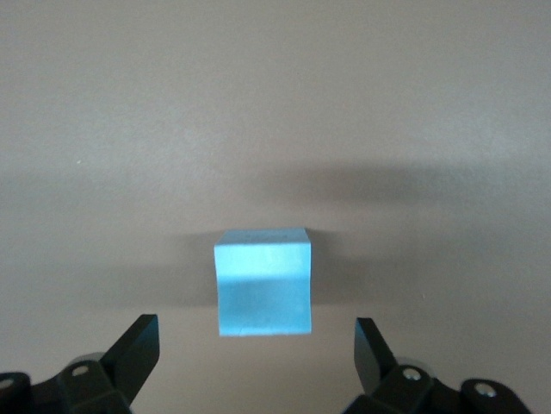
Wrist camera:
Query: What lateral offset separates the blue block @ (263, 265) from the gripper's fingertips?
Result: 1 millimetre right.
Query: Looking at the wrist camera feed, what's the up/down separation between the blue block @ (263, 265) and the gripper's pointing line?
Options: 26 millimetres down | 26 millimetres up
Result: 26 millimetres up
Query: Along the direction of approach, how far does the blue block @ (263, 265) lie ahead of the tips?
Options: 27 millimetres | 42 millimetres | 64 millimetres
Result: 42 millimetres
